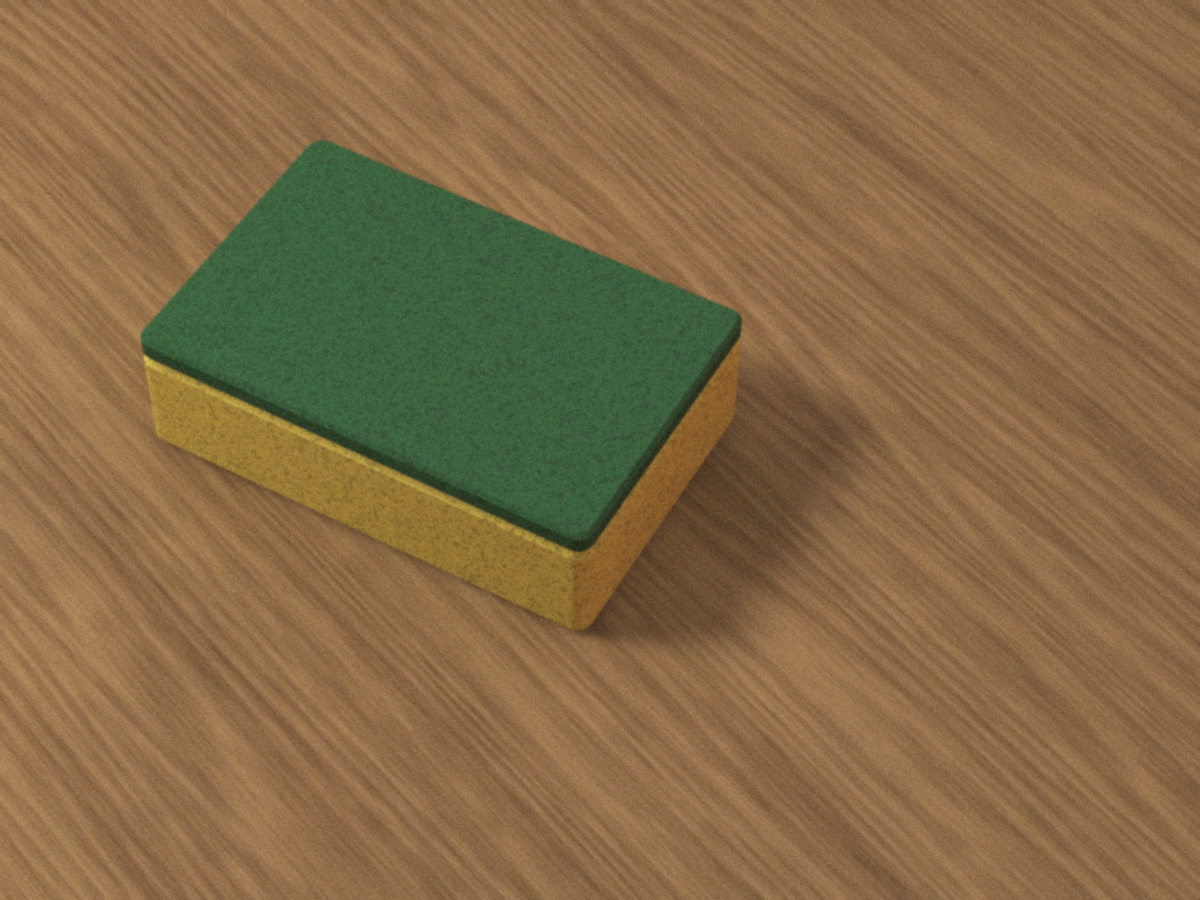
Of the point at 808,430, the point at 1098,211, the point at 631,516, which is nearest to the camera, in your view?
the point at 631,516

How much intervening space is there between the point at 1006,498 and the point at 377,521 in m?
0.14

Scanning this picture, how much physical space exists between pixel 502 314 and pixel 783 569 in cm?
8.5

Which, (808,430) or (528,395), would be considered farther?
(808,430)

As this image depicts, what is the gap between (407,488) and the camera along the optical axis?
1.927 feet

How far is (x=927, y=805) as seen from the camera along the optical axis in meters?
0.57

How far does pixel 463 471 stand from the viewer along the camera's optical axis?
57.9cm

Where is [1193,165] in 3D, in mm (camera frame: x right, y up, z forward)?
(150, 72, 691)

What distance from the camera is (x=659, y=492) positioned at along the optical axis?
60.2 cm

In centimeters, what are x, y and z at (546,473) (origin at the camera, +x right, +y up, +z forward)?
(-1.1, -0.5, 57.9)

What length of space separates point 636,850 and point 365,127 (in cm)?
22.2

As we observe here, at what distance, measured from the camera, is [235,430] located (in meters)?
0.61

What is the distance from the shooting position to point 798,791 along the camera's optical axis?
57.1 cm

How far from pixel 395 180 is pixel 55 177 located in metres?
0.10

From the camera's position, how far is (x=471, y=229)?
2.046 feet

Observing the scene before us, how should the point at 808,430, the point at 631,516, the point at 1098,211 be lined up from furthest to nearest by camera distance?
the point at 1098,211
the point at 808,430
the point at 631,516

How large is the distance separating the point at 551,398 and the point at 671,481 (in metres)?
0.04

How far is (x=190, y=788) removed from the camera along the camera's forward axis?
0.57m

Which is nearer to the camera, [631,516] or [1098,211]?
[631,516]

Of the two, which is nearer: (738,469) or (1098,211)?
(738,469)

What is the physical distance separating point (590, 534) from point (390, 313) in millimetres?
75

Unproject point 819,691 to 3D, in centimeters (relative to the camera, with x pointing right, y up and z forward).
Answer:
(4.7, -5.2, 58.7)

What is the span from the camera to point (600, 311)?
0.61m
